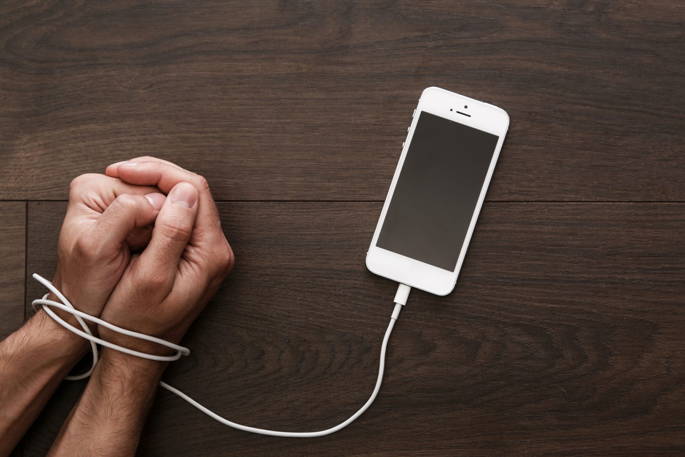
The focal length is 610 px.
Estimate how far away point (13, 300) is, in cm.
39.1
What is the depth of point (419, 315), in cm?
38.6
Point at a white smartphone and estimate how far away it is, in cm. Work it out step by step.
Position in the image: (436, 189)
Opposite edges: (407, 284), (467, 97)
Size in the image = √((467 − 407)² + (284 − 97)²) = 196 px
Actual size ≈ 12.3 cm
Distance from the camera = focal length × actual size / size in the image = 610 × 12.3 / 196 = 38.3 cm
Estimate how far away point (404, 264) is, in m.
0.384
